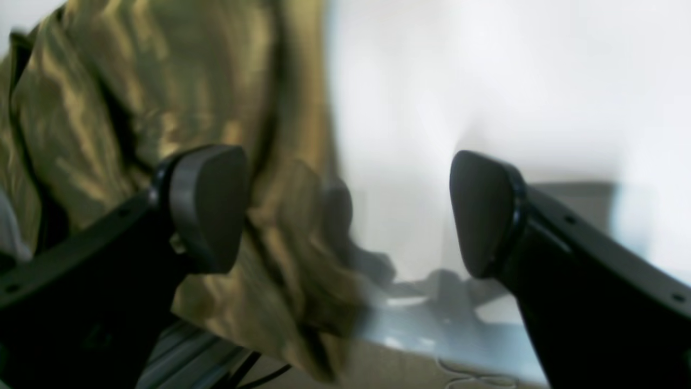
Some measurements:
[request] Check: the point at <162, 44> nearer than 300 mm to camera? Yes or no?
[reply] yes
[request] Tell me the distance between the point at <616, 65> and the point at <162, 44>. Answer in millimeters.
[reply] 180 mm
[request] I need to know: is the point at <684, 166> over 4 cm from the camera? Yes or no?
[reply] yes
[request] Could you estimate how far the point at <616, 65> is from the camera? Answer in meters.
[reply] 0.087 m
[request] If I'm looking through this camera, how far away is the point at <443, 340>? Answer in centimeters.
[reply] 13.5 cm
